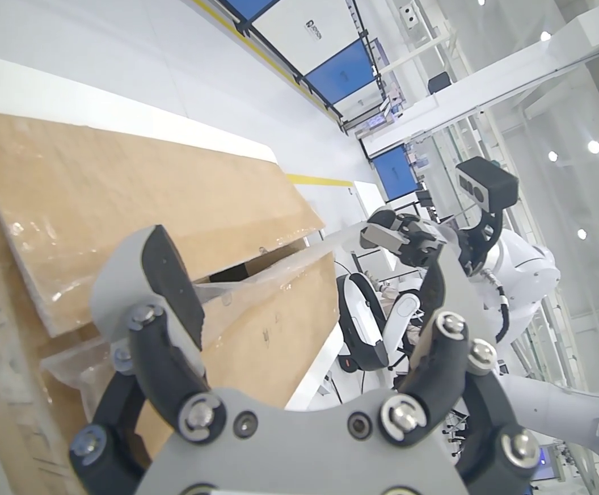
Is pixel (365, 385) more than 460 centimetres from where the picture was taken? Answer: Nope
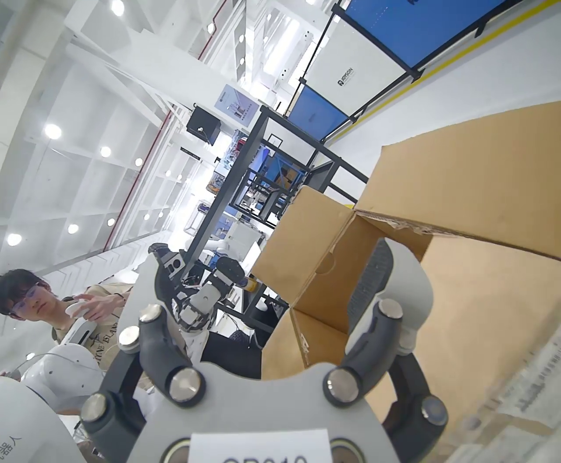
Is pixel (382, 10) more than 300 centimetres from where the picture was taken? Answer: Nope
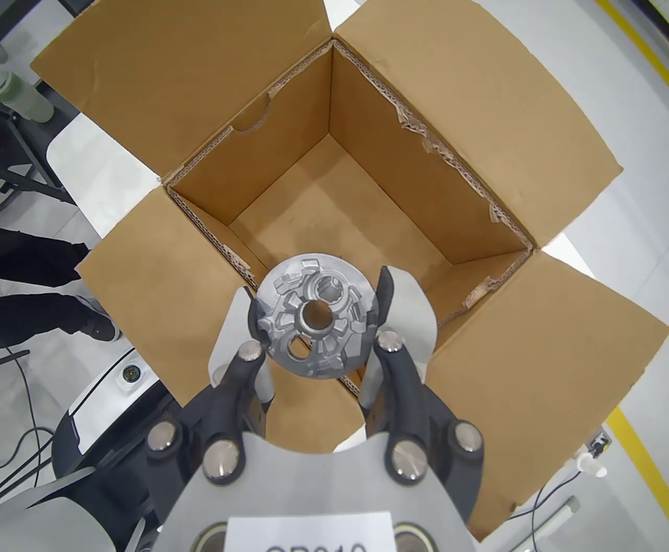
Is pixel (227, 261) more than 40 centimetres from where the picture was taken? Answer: Nope
